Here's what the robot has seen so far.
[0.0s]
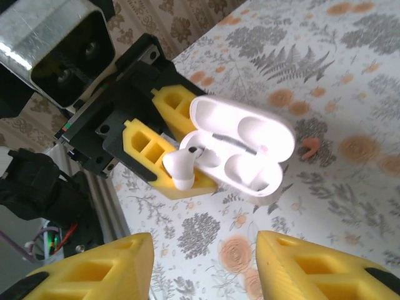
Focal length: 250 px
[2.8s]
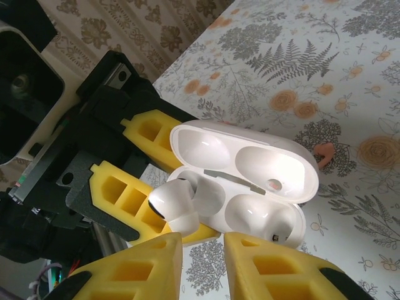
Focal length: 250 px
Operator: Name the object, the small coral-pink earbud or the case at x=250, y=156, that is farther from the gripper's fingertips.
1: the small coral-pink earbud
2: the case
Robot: 1
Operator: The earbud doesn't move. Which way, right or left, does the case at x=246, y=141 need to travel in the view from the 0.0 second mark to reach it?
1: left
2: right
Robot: 1
